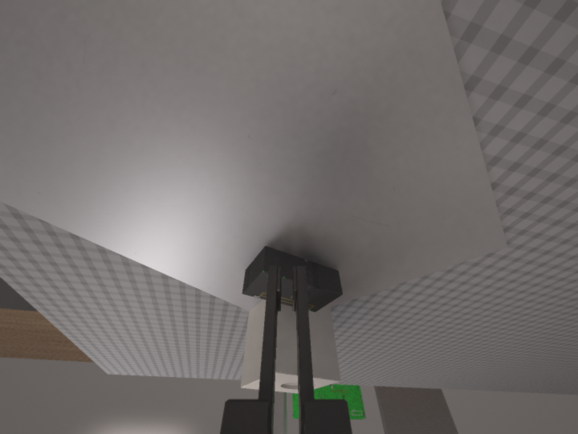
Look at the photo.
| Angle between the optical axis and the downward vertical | 45° |
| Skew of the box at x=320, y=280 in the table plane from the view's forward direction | 59° |
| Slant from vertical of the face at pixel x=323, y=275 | 0° |
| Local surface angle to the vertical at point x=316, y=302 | 90° |
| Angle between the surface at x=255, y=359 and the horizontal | 90° |
